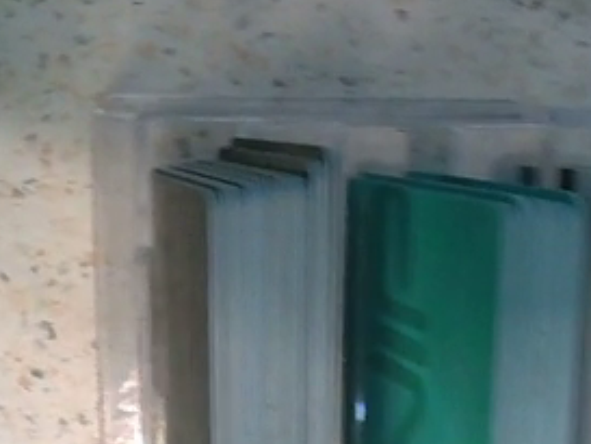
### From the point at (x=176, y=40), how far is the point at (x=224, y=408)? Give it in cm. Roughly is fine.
approx. 9 centimeters

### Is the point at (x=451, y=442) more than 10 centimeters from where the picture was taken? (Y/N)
Y

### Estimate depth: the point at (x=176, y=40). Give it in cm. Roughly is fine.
approx. 19 centimeters

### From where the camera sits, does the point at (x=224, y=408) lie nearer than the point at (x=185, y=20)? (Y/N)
Y

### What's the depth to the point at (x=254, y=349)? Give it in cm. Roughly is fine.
approx. 13 centimeters

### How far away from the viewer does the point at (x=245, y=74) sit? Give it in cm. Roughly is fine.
approx. 19 centimeters

